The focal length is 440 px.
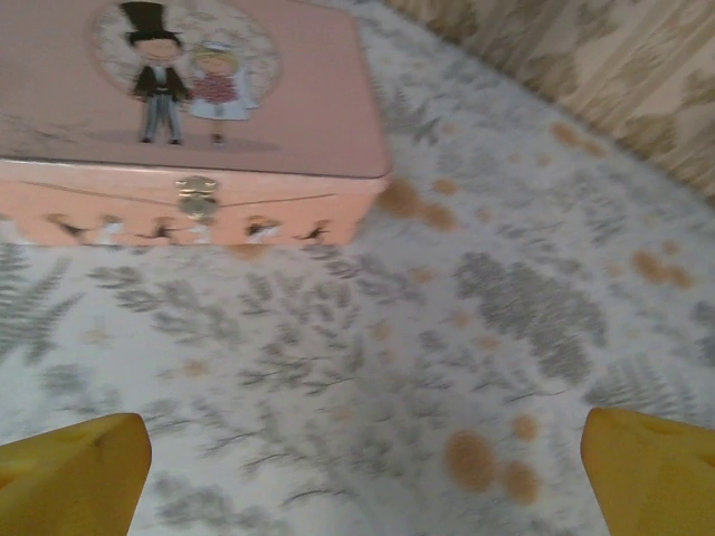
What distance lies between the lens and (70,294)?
27.1cm

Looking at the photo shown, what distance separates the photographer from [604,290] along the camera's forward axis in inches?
16.45

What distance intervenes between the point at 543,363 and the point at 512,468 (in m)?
0.091

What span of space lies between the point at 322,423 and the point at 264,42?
26.4 cm

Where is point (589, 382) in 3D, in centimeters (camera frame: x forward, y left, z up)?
(36.1, -19.1, -9.6)

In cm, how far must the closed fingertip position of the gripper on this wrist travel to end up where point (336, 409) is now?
20.4

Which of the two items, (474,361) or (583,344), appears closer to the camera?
(474,361)

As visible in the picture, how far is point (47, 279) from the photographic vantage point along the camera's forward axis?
0.270 m

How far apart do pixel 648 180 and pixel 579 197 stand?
0.134 m

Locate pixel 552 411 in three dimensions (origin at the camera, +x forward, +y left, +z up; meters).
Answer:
(0.337, -0.149, -0.112)

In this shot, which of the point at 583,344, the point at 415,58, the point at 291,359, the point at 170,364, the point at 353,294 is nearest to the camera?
the point at 170,364

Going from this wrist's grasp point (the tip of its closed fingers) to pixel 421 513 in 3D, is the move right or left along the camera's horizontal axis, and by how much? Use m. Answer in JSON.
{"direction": "right", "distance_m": 0.037}

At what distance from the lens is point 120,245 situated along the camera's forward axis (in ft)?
0.966

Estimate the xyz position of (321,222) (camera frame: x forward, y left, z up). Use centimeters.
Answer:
(31.1, 2.8, 3.2)

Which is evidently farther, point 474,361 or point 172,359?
point 474,361

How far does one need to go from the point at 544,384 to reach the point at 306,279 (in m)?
0.206

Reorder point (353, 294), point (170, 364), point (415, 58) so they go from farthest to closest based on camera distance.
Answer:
1. point (415, 58)
2. point (353, 294)
3. point (170, 364)

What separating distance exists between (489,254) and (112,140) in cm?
30.3

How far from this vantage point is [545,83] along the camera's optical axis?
21.18 inches

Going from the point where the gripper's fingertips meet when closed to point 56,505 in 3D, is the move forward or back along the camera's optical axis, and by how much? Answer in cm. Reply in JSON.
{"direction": "back", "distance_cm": 2.6}

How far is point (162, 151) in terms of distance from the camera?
0.784 feet

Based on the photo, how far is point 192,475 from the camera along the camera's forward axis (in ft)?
0.806

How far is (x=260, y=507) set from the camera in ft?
0.815

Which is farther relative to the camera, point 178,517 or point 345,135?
point 345,135

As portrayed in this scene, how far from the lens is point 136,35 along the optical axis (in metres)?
0.273

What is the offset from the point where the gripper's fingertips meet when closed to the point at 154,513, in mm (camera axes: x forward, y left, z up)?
(139, 112, -97)

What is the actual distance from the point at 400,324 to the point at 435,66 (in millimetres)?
333
